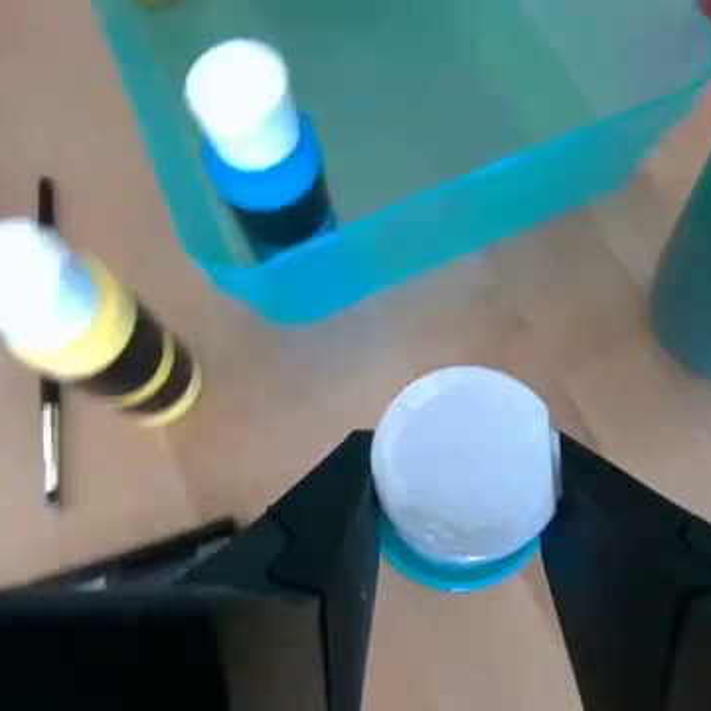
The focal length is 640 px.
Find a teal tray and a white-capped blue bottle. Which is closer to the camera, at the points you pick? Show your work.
Teal tray: pixel (492, 105), depth ≈ 28.2 cm
White-capped blue bottle: pixel (259, 147), depth ≈ 17.2 cm
Comparison: 17.2 < 28.2
Answer: white-capped blue bottle
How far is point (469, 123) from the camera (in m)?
0.279
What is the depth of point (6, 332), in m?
0.159
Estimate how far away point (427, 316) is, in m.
0.251
